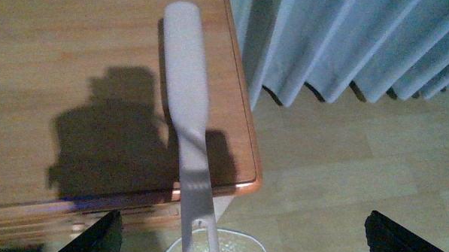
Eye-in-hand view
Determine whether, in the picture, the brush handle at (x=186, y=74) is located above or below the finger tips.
above
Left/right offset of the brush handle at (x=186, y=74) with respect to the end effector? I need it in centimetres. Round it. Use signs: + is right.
-4
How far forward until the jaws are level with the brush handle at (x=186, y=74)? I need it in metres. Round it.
0.22
